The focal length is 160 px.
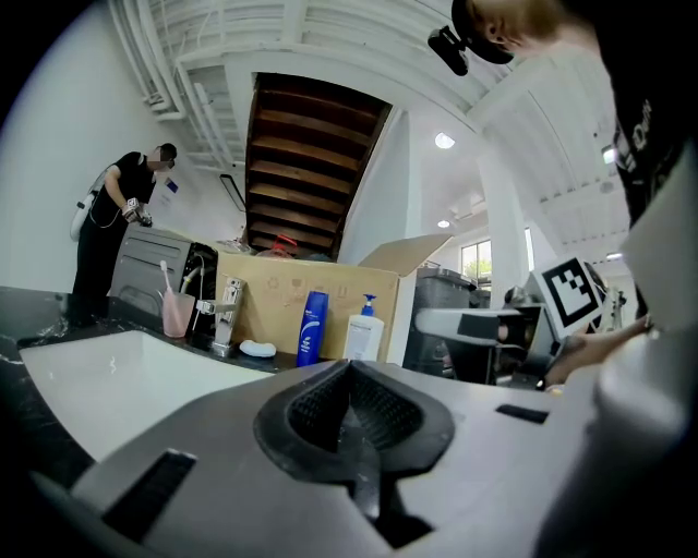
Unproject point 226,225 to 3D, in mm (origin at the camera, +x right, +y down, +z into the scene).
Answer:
(-2505, -1102, 2822)

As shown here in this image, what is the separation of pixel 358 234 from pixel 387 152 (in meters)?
0.906

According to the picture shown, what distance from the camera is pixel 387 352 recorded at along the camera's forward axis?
2.364 feet

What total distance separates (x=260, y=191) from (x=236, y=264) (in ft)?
6.155

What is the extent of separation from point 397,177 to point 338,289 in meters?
1.057

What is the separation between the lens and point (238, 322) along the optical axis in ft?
1.299

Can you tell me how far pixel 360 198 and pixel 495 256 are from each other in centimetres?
166.8

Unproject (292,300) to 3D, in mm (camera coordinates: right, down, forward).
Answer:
(-148, 56, 418)

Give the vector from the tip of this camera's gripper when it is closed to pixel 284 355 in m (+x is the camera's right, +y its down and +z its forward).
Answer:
(-0.181, 0.152, 0.288)

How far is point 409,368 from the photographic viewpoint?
2.896ft

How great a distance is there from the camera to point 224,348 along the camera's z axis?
32.3 centimetres

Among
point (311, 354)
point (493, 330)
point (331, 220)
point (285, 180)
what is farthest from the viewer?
point (331, 220)

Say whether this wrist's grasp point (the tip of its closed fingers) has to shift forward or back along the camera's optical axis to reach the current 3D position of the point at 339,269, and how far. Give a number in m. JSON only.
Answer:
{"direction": "forward", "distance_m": 0.326}

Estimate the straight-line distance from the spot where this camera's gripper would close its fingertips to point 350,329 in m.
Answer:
0.304

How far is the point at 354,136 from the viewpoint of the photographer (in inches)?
54.06

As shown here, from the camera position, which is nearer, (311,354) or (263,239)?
(311,354)

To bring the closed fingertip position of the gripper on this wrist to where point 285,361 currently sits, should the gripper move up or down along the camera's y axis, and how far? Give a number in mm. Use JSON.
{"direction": "down", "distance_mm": 149}

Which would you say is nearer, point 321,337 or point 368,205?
point 321,337

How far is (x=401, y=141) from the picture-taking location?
3.538 ft

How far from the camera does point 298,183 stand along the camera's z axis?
1.732m

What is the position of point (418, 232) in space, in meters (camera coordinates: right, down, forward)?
(0.376, -0.252, 0.841)

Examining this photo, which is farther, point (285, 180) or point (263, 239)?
point (263, 239)

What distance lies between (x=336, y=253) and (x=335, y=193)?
3.102 ft

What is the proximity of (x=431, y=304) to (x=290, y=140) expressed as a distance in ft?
6.776

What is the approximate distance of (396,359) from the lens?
737 millimetres

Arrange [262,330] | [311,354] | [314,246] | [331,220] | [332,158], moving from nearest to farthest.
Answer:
[311,354]
[262,330]
[332,158]
[331,220]
[314,246]

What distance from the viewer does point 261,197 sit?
1.851m
